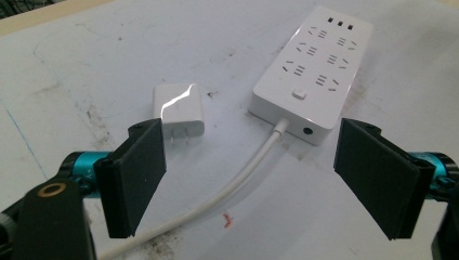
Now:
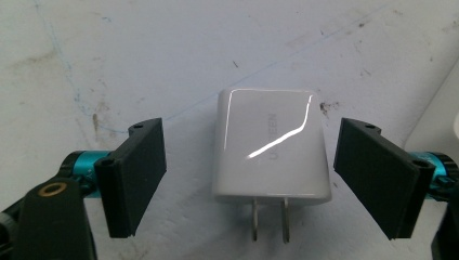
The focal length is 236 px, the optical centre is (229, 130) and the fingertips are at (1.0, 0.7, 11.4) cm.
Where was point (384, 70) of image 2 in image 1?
[242, 75]
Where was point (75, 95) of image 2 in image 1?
[75, 104]
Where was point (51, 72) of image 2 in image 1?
[58, 94]
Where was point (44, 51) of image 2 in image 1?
[52, 84]
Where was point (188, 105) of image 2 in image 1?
[139, 101]
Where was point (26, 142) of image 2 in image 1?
[50, 128]
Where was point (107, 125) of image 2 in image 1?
[96, 115]
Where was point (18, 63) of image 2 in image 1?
[37, 92]
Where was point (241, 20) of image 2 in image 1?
[166, 57]
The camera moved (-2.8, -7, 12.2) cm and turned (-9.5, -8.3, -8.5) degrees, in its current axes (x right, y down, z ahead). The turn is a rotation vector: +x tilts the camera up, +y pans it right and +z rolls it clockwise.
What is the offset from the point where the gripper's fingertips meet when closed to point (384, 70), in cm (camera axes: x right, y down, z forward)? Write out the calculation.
Same point in image 1: (242, 75)
Lens distortion: small
Without the rotation = (242, 75) rotated by (9.5, 8.3, 8.5) degrees = (290, 35)
Shift in x = 290 - 384 = -94 px
Pixels from centre = 290 - 229 = 61 px
Depth = (focal length × move right - pixels from centre × move ahead) / shift = (236 × (-2.8) - 61 × 12.2) / (-94) = (-660.8 - 744.2) / (-94) = -1405 / (-94) = 14.9 cm
Right of the camera = (x - centre x) × depth / focal length = (384 - 229) × 14.9 / 236 = 9.8 cm
Down from the camera = (y - centre y) × depth / focal length = (70 - 130) × 14.9 / 236 = -3.8 cm
Offset = (right, down, depth) - fingertips = (9.8, -3.8, 14.9) - (1.0, 0.7, 11.4) = (8.8, -4.5, 3.5) cm
Is that point where the fingertips would close? no
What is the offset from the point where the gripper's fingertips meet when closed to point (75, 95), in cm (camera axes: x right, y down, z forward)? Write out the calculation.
Same point in image 1: (75, 104)
Lens distortion: small
Without the rotation = (75, 104) rotated by (9.5, 8.3, 8.5) degrees = (123, 48)
Shift in x = 123 - 75 = 48 px
Pixels from centre = 123 - 229 = -106 px
Depth = (focal length × move right - pixels from centre × move ahead) / shift = (236 × (-2.8) - (-106) × 12.2) / 48 = (-660.8 - (-1293.2)) / 48 = 632.4 / 48 = 13.2 cm
Right of the camera ≈ -8.8 cm
Down from the camera ≈ -1.9 cm
Offset = (right, down, depth) - fingertips = (-8.8, -1.9, 13.2) - (1.0, 0.7, 11.4) = (-9.8, -2.6, 1.8) cm
Is that point where the fingertips would close? no
